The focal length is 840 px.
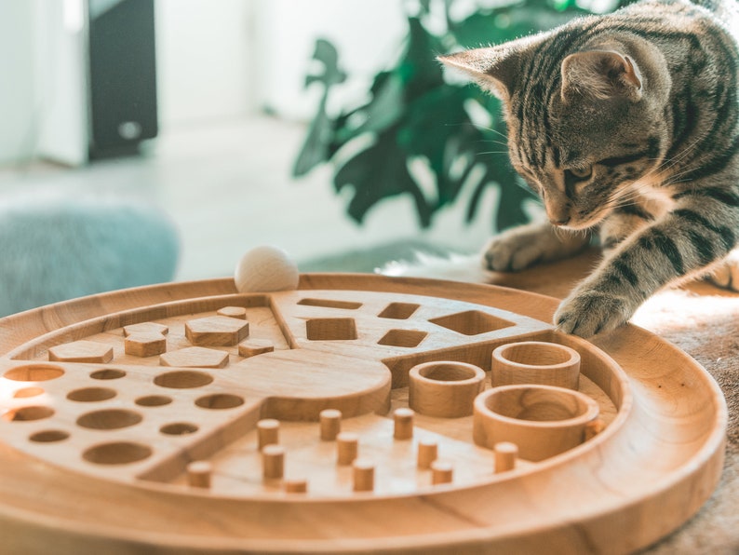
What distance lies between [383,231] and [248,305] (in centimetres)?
200

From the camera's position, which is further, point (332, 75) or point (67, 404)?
point (332, 75)

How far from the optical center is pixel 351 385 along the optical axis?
2.19 feet

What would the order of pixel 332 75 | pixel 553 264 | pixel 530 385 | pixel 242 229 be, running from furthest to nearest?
1. pixel 242 229
2. pixel 332 75
3. pixel 553 264
4. pixel 530 385

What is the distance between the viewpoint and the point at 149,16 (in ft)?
9.51

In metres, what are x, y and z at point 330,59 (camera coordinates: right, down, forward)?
(-0.10, -0.54, 2.10)

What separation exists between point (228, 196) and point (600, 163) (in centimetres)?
205

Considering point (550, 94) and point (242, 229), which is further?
point (242, 229)

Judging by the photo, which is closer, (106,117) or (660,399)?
(660,399)

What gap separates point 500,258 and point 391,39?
2389mm

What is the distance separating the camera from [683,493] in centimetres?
54

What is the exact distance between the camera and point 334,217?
2953 millimetres

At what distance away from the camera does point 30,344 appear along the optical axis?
0.76 metres

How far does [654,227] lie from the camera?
109 cm

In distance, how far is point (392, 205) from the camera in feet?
10.6

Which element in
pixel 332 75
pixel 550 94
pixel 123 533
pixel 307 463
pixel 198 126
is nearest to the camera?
pixel 123 533

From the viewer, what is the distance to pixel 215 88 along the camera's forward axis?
3.83 meters

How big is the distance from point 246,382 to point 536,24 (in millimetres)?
1670

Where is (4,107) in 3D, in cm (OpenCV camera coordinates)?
(-127, -59, 294)

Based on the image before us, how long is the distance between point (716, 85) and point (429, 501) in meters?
0.89

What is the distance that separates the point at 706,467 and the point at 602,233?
81 centimetres

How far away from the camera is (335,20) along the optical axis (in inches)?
149

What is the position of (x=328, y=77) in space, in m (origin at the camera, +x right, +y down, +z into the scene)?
(-0.10, -0.50, 2.11)
